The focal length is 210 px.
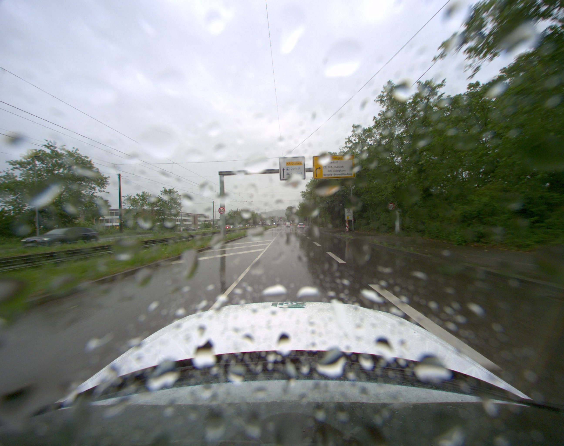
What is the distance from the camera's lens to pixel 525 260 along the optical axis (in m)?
6.88

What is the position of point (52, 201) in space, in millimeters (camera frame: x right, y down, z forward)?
(-29884, -2562, 26986)

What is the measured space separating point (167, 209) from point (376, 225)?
47221 millimetres

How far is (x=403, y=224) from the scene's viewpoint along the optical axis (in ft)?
60.4

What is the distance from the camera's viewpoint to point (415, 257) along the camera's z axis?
9.42 m

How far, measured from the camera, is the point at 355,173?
1831 centimetres

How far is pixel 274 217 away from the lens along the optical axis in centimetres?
1882

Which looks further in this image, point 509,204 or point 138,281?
point 509,204

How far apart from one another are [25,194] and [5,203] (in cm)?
448

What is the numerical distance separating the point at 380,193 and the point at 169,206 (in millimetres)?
48811

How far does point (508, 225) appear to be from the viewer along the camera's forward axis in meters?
9.98

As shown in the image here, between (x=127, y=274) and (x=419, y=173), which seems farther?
(x=419, y=173)

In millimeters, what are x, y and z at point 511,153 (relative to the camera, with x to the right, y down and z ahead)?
(15138, -4542, 14163)

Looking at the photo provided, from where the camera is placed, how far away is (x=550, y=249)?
25.6 feet

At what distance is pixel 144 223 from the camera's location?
173ft

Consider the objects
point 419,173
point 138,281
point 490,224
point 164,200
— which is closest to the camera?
point 138,281

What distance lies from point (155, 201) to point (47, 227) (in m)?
24.4

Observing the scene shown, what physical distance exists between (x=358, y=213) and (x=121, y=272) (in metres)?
27.8

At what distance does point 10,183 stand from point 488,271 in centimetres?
4254

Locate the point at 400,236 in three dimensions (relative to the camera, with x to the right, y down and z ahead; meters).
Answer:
(9.68, 1.22, 17.75)

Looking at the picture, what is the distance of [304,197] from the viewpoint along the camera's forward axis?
61.6 ft

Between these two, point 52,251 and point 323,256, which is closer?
point 52,251

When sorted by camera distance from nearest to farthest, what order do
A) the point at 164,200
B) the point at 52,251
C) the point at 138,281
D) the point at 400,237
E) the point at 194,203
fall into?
the point at 138,281 → the point at 52,251 → the point at 400,237 → the point at 194,203 → the point at 164,200
